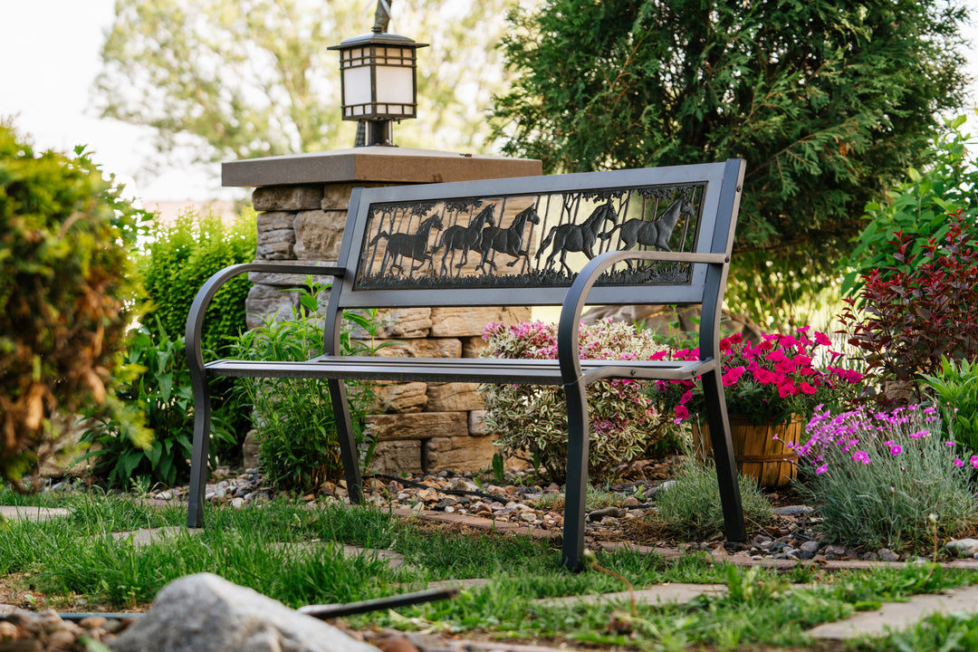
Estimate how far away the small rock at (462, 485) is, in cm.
393.2
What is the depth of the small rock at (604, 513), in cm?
328.9
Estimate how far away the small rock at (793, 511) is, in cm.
317.2
